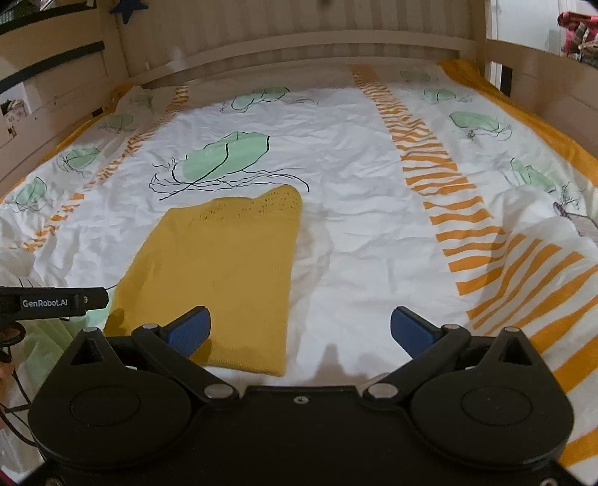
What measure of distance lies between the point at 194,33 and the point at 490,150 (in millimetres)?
1449

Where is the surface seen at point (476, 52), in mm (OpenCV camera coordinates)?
(847, -939, 914)

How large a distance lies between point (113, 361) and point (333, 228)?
29.7cm

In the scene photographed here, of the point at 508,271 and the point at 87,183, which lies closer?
the point at 508,271

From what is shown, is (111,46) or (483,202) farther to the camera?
(111,46)

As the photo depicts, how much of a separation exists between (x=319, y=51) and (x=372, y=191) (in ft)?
3.67

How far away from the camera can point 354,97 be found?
2.584ft

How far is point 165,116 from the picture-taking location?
1.01 metres

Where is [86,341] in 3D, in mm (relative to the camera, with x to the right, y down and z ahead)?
(-70, 31, 66)

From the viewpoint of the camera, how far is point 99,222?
46.1cm

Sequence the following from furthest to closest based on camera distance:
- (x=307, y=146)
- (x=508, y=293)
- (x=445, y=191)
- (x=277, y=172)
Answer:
(x=307, y=146), (x=277, y=172), (x=445, y=191), (x=508, y=293)

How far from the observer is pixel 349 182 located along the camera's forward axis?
0.42 m

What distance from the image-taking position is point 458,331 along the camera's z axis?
0.267 ft

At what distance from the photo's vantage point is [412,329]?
10.2 cm

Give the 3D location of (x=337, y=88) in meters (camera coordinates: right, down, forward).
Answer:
(0.130, -0.585, 0.920)

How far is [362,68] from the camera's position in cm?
104.2

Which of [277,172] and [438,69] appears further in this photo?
[438,69]

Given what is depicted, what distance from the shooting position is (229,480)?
3.3 cm

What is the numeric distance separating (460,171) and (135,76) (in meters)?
1.69

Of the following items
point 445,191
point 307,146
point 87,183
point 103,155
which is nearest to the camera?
point 445,191

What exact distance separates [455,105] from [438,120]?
17.0 centimetres

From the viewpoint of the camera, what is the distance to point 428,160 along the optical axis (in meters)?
0.45

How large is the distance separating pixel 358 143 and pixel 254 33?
3.470 ft
